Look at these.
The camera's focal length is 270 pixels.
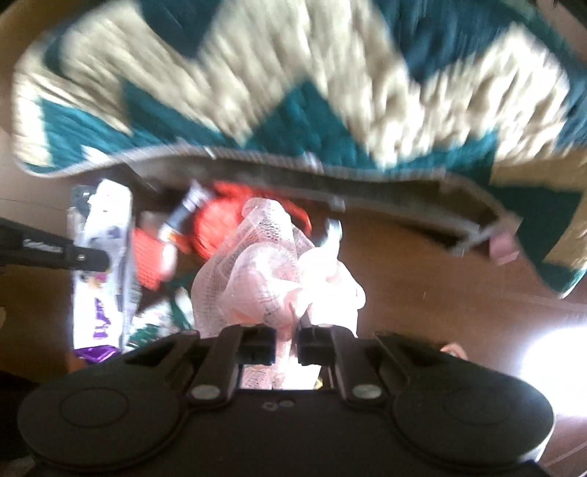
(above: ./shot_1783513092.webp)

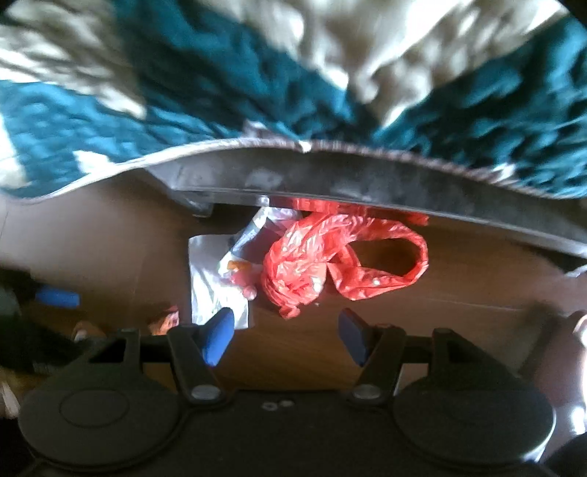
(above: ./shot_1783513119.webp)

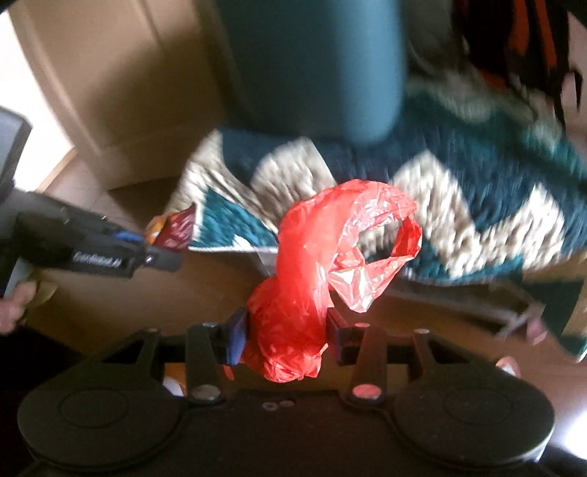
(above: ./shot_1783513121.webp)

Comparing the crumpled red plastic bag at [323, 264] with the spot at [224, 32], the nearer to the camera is the crumpled red plastic bag at [323, 264].
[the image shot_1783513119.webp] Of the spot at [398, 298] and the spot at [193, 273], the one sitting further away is the spot at [193, 273].
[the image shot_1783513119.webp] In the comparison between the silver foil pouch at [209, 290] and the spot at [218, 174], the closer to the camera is the spot at [218, 174].
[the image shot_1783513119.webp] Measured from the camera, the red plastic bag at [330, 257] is 31 cm away.
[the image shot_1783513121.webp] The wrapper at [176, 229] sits 21 cm from the camera.
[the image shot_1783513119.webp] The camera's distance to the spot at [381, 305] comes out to 30 cm.
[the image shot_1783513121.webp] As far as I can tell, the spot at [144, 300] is 69 cm from the camera.
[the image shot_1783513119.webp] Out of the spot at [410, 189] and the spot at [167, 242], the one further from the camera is the spot at [167, 242].
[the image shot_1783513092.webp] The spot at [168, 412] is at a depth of 5 cm.
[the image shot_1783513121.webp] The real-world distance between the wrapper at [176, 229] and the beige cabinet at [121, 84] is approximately 82 cm.
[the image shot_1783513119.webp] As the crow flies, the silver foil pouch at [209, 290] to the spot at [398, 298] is 24 cm.
